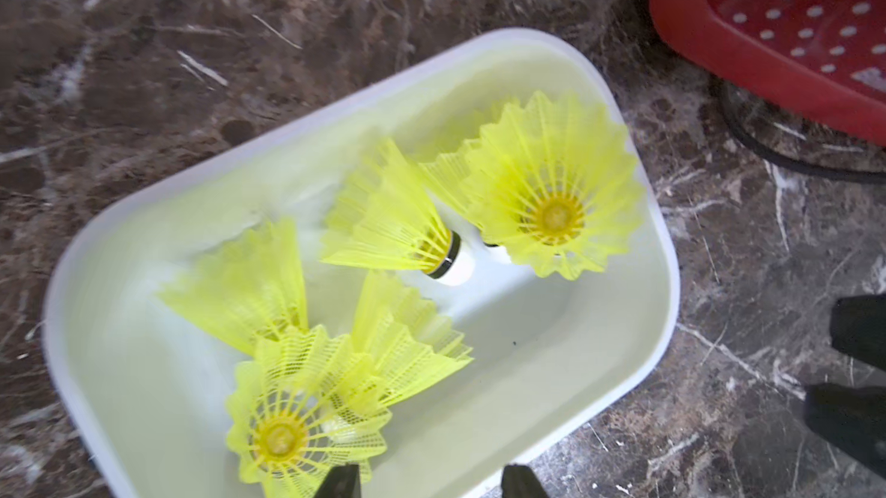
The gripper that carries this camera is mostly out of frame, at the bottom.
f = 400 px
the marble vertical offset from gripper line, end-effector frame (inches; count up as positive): 3
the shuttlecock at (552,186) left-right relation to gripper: right
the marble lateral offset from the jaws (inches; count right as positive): -7
